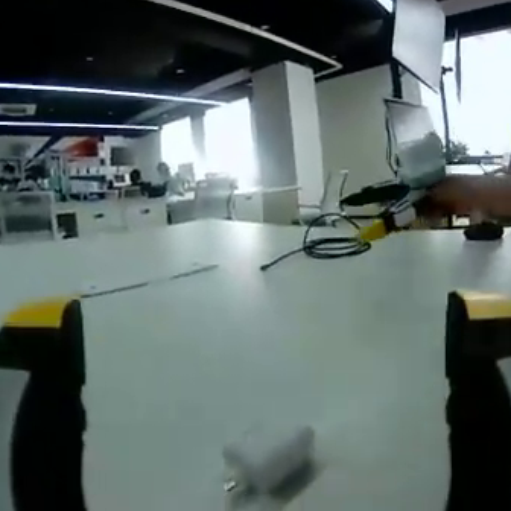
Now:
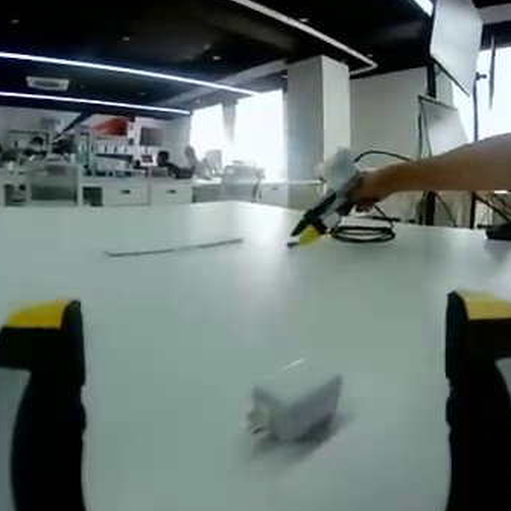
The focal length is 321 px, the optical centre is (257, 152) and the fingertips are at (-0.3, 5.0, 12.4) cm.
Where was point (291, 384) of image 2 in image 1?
[260, 443]
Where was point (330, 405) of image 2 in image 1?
[305, 454]
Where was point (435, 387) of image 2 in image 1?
[430, 394]
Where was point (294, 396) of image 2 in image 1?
[264, 455]
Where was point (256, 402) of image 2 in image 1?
[227, 462]
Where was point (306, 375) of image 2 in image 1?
[276, 431]
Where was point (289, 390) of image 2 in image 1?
[259, 450]
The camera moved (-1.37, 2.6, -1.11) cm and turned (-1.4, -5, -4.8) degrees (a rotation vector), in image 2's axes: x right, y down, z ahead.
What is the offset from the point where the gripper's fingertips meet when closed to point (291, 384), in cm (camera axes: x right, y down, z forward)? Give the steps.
Match in image 1: (260, 443)
Lens distortion: too large to triangulate
Estimated depth ≈ 14.3 cm
Right of the camera ≈ 1.8 cm
Down from the camera ≈ 12.8 cm
Offset = (right, down, depth) - fingertips = (1.8, 12.8, 14.3) - (-0.3, 5.0, 12.4) = (2.1, 7.8, 1.9) cm
If I closed now, would that point be between the fingertips? no
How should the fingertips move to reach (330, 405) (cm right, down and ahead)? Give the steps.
Match in image 1: (305, 454)
Lens distortion: too large to triangulate
Estimated depth ≈ 14.6 cm
Right of the camera ≈ 4.4 cm
Down from the camera ≈ 15.3 cm
Offset = (right, down, depth) - fingertips = (4.4, 15.3, 14.6) - (-0.3, 5.0, 12.4) = (4.7, 10.3, 2.2) cm
If I closed now, would that point be between the fingertips? no
